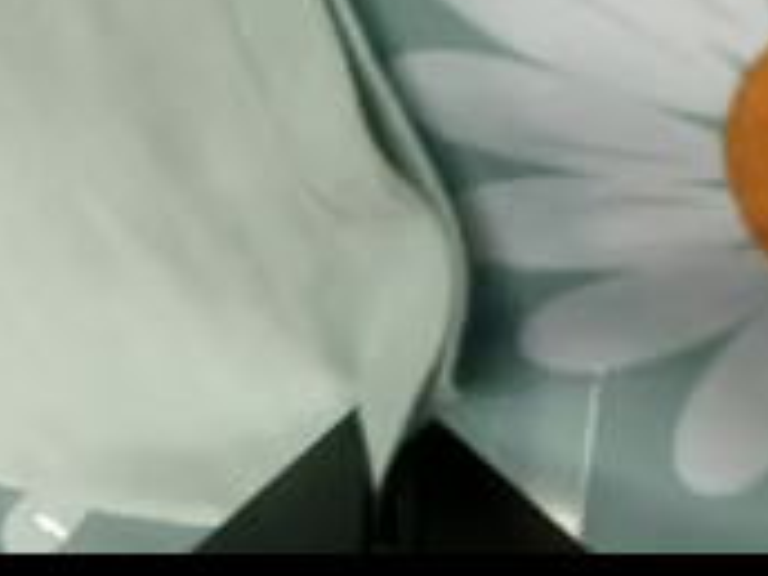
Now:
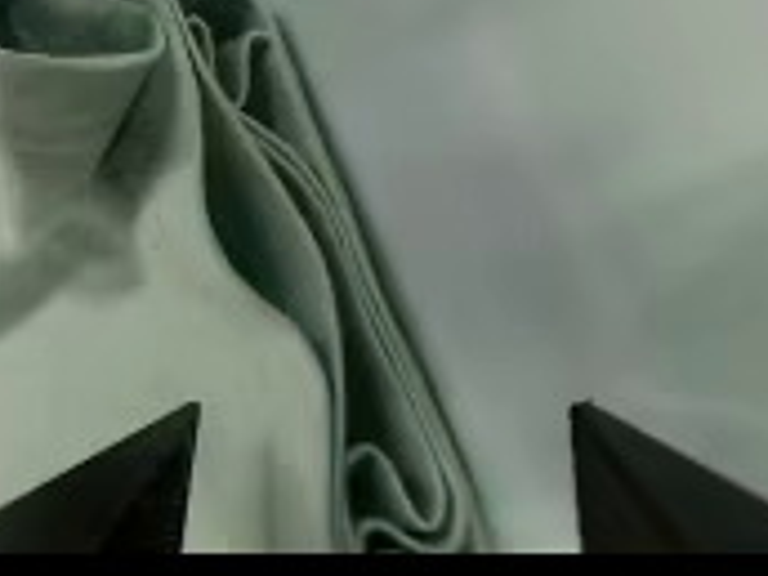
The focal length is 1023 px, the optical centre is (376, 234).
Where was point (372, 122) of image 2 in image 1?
out of view
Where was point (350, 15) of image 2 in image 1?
out of view
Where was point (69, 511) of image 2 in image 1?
on the gripper
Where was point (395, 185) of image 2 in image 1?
out of view
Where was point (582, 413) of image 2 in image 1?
on the gripper
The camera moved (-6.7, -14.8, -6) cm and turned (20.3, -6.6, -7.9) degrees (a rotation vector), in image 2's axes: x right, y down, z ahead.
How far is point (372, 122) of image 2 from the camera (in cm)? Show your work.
Match in image 1: out of view, so can't triangulate
Depth ~ 18.4 cm
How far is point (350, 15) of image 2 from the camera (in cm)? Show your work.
Match in image 1: out of view, so can't triangulate
Depth ~ 18.1 cm
